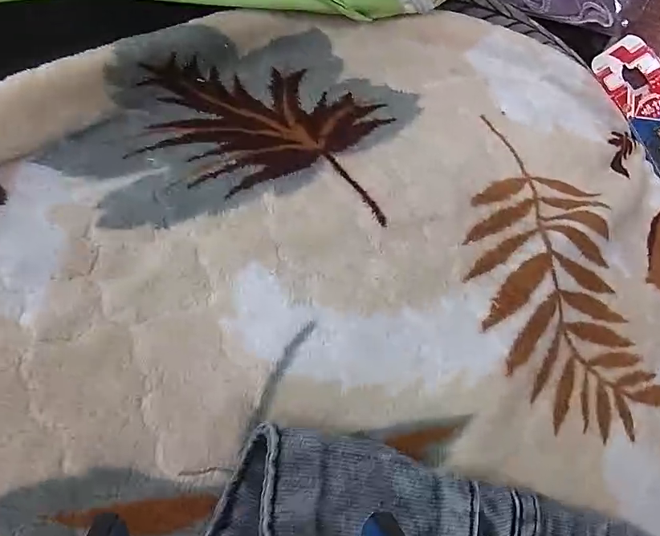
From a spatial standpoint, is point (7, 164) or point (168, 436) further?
point (7, 164)

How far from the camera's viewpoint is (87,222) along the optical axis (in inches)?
6.76

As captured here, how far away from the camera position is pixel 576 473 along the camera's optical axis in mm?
176

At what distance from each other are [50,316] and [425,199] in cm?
16.1

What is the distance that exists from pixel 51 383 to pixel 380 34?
0.241m

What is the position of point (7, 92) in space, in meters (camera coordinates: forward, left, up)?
(0.159, 0.120, 0.079)

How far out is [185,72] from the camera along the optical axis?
209mm

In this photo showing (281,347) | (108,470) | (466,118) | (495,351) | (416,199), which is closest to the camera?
(108,470)

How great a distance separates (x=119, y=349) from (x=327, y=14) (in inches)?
8.11

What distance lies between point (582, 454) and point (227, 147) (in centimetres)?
19.8

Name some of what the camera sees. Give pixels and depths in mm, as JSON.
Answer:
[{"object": "leaf-patterned blanket", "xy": [99, 325], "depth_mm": 154}]

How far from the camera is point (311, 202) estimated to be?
0.662 ft

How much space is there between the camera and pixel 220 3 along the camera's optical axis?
0.683 ft

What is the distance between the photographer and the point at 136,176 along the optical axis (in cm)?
18.7

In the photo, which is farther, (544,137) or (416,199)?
(544,137)

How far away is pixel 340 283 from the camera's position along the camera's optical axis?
18.5 cm

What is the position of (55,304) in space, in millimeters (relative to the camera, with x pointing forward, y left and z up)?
(153, 95, -9)

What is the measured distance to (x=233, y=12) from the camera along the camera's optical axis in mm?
215
